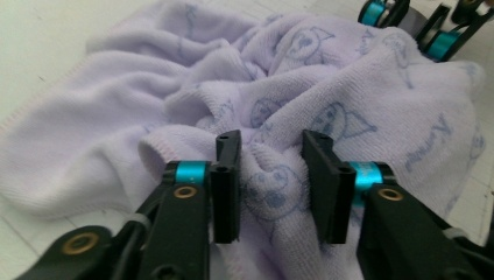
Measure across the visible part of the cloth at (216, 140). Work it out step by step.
Physical size ≈ 25.5 cm
Edge pixels: (8, 119), (471, 166)
Size in the image = √((471 − 8)² + (166 − 119)²) = 465 px
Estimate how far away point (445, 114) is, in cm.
9.9
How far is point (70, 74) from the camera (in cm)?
17.4
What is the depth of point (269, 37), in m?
0.166
